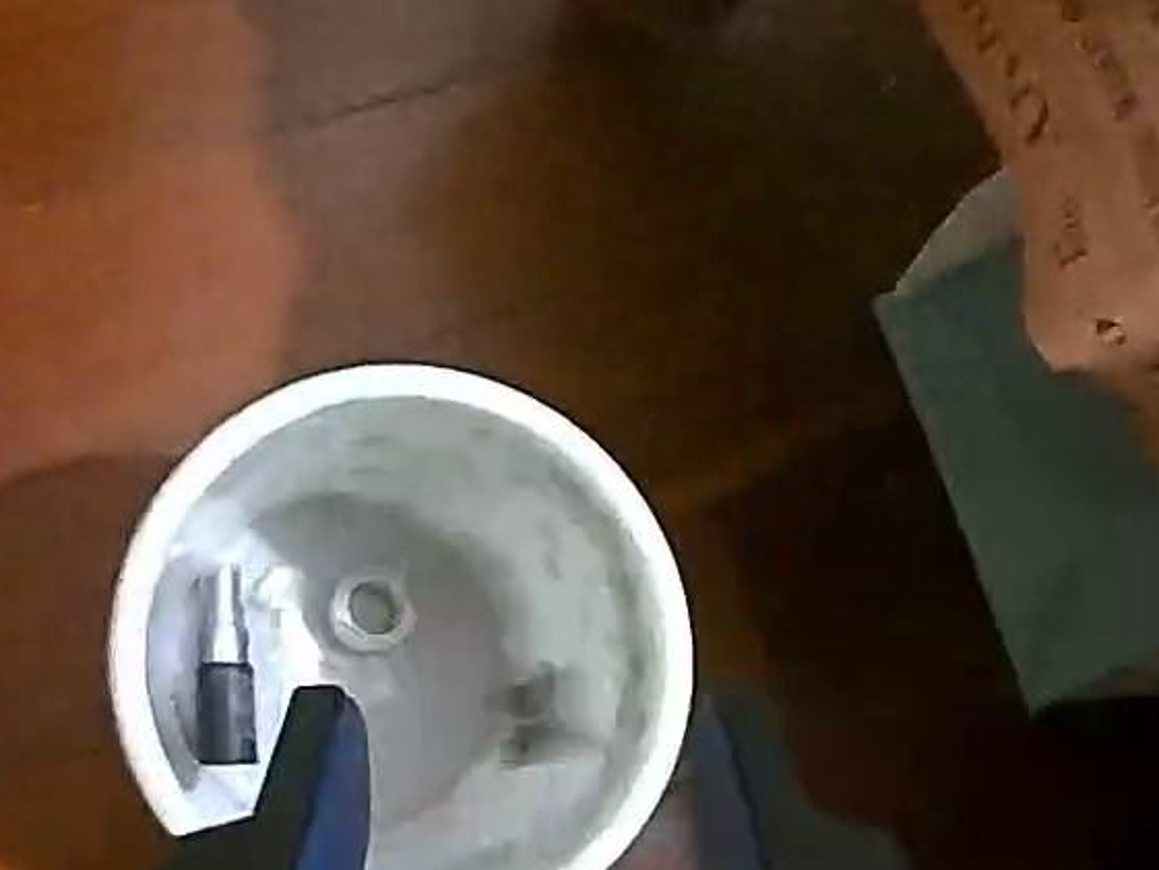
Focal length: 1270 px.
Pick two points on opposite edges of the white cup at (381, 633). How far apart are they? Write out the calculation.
Actual size: about 19.0 cm
Opposite edges: (154, 496), (662, 803)
Size in pixels = sqrt((662 - 154)^2 + (803 - 496)^2) = 594 px
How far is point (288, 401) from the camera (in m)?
0.396
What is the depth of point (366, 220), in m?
0.613
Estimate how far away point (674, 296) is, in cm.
65.0
